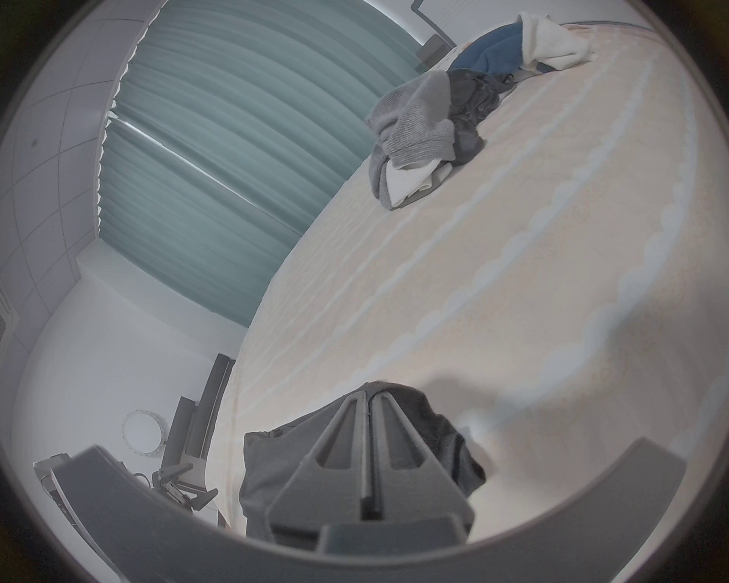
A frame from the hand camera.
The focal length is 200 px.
Of the point at (217, 297) and the point at (226, 437), which sits deeper in the scene?
Answer: The point at (217, 297)
what is distance between the point at (411, 322) and the point at (466, 317)
Answer: 4.9 cm
Estimate depth: the point at (486, 363).
Answer: 9.9 cm
Could you tell me how far apart the point at (217, 297) and the point at (209, 370) really are?
Answer: 88.0 cm
What's the distance from my viewpoint to the point at (411, 322)?
Answer: 16.2 cm
From the camera, how far is the point at (209, 370)?
Answer: 187.0 cm
Say how far the point at (226, 437) is from the point at (429, 258).
Answer: 74.8 cm
